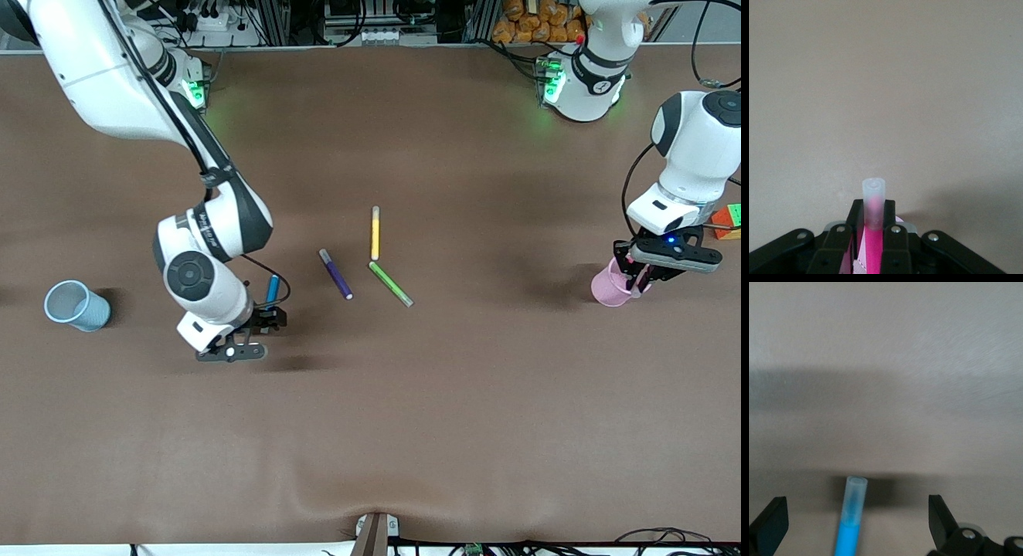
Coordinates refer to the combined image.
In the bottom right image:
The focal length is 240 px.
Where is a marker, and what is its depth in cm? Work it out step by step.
Pixel: (848, 526)
Opposite edges: (840, 517), (861, 520)
Apparent size = sqrt((861 - 840)^2 + (520 - 517)^2) = 21 px
Real size: about 1.6 cm
Depth = focal length * real size / apparent size = 240 * 1.6 / 21 = 18.3 cm
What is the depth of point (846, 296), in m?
0.16
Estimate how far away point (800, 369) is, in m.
0.17
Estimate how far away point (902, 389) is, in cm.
17.2
